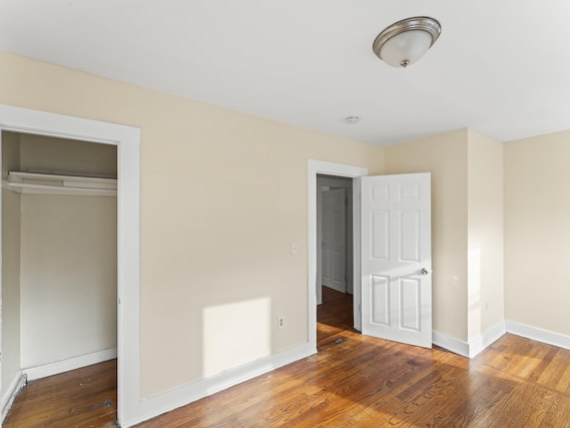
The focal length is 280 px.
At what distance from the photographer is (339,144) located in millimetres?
3298

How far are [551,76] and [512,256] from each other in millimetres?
2397

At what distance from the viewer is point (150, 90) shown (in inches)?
82.9

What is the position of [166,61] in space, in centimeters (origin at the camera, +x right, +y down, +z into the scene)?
(-74, -95, 174)

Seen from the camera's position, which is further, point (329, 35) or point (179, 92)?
point (179, 92)

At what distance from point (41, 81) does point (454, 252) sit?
3.80m

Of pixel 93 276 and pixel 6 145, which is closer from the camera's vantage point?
pixel 6 145

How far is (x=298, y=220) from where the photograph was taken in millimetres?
2932

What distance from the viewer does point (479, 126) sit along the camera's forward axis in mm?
2937

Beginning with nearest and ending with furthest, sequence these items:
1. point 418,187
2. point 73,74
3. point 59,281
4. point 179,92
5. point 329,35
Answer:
1. point 329,35
2. point 73,74
3. point 179,92
4. point 59,281
5. point 418,187

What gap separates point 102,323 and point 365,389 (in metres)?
2.61

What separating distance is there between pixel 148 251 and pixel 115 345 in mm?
1577

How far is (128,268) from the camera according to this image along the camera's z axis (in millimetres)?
1987

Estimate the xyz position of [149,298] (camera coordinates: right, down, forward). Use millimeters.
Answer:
(-998, 620, 2065)

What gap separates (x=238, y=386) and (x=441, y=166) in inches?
120

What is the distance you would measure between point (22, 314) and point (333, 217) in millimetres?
4698

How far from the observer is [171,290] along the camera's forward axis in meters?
2.16

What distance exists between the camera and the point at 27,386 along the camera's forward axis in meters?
2.40

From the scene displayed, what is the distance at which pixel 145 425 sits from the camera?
77.3 inches

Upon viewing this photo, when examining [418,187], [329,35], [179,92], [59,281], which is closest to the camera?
[329,35]

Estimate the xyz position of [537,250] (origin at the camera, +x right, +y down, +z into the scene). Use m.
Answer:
(2.98, 0.43, 3.32)

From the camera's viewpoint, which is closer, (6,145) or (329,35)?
(329,35)

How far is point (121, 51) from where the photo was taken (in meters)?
1.63
